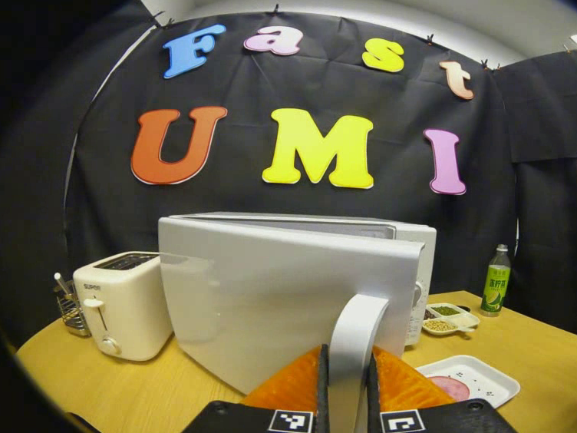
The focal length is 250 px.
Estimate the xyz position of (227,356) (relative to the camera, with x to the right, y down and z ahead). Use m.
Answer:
(-0.072, 0.154, 0.207)

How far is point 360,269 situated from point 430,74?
43.26 inches

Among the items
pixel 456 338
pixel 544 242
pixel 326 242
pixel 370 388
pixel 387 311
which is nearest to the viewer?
pixel 370 388

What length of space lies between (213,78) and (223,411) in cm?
92.3

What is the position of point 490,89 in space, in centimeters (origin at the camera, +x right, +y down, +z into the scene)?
(91.1, -78.1, 75.2)

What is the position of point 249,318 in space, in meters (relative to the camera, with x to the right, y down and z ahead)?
(-0.034, 0.088, 0.175)

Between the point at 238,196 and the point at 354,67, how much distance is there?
0.674 metres

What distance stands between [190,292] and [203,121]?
63.9cm

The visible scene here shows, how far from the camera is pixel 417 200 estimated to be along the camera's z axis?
69.1 cm

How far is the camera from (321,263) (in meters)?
0.140

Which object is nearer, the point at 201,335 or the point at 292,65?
the point at 201,335

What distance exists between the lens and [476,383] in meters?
0.185

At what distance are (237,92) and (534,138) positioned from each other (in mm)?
1176

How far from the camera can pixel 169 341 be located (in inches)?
13.61

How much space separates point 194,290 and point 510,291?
1121 mm

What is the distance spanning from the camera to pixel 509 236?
0.688m

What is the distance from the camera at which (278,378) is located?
0.302ft

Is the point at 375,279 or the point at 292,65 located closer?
the point at 375,279

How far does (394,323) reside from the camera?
11.6cm

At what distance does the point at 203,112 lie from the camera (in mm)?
686

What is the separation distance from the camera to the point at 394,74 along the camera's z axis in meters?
0.756

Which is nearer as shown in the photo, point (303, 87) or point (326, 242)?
point (326, 242)

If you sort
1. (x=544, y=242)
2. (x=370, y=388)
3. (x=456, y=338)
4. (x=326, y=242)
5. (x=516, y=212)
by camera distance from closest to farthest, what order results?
(x=370, y=388) → (x=326, y=242) → (x=456, y=338) → (x=544, y=242) → (x=516, y=212)
